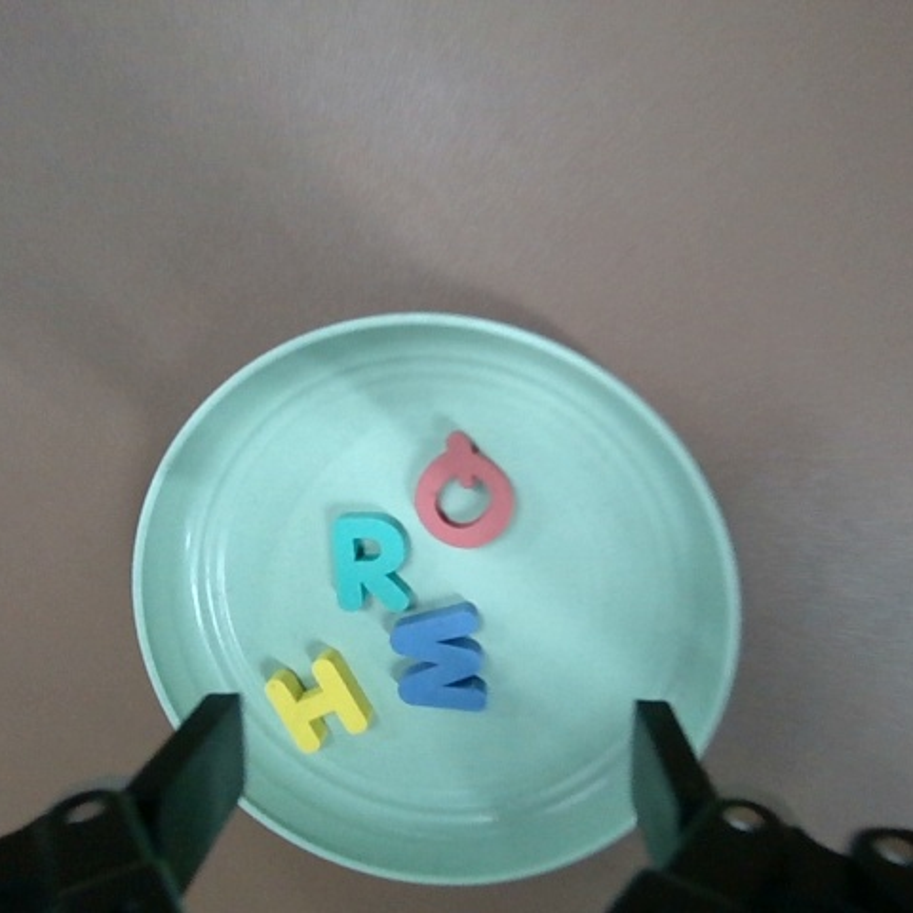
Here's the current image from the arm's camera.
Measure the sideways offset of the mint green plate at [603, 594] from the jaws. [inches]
Estimate: 2.0 in to the right.
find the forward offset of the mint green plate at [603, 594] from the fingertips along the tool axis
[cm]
9.1 cm.
